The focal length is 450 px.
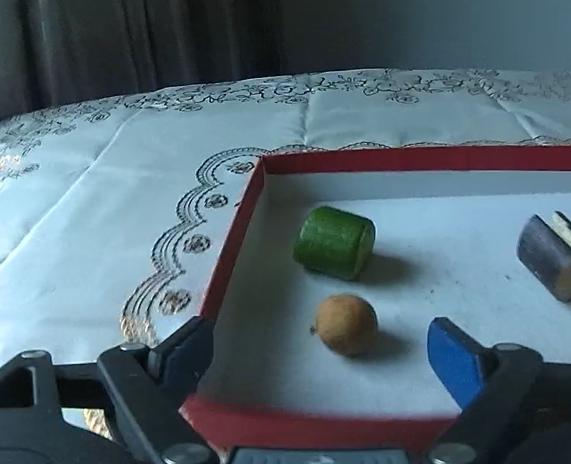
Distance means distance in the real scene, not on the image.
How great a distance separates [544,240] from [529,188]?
0.306 ft

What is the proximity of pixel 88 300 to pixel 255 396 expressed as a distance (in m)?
0.120

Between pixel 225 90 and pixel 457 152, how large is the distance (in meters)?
0.347

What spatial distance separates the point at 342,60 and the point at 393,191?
1.000 m

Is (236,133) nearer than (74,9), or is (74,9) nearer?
(236,133)

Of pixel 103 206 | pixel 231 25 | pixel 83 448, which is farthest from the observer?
pixel 231 25

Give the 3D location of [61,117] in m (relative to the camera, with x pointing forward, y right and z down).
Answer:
(0.538, -0.299, -0.148)

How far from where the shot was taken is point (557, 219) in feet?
0.648

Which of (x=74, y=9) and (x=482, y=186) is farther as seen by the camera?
(x=74, y=9)

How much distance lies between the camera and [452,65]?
1058mm

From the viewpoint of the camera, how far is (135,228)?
297 millimetres

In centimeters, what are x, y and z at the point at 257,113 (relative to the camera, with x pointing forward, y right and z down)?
(44.9, -2.9, -11.9)

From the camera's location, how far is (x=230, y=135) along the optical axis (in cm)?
41.3

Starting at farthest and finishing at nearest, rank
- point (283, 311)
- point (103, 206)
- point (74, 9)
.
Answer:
point (74, 9) → point (103, 206) → point (283, 311)

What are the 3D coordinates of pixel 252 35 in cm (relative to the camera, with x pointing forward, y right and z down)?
(118.5, -9.9, -54.4)

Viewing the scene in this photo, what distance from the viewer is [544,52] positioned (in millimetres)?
933

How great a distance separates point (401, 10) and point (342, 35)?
176mm

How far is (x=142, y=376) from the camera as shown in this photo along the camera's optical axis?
90 millimetres

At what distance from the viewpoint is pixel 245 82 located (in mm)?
561

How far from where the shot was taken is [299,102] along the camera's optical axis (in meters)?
0.464

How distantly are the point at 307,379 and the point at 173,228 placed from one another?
15.1cm

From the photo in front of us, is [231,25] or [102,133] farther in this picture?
[231,25]

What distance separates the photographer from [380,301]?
0.699ft
